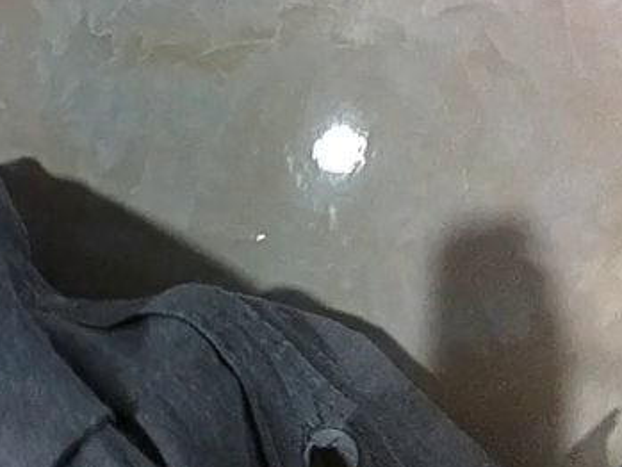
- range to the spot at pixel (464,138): 7.8 inches
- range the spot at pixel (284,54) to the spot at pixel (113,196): 3.2 inches
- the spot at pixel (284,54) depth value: 8.1 inches
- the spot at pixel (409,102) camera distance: 7.9 inches
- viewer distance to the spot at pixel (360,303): 8.0 inches
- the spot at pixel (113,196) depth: 8.5 inches
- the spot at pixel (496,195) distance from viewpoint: 7.7 inches
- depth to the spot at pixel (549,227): 7.6 inches
